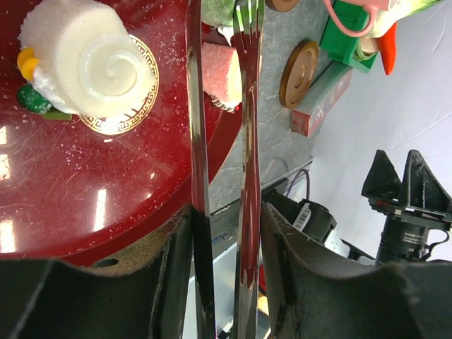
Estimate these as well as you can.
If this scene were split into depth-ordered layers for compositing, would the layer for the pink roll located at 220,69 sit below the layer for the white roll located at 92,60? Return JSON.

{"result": "yes"}

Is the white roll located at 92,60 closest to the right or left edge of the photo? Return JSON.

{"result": "left"}

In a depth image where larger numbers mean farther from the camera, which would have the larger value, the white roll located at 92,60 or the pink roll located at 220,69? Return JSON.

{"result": "the pink roll"}

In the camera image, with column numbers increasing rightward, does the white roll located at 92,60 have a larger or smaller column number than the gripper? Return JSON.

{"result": "smaller"}

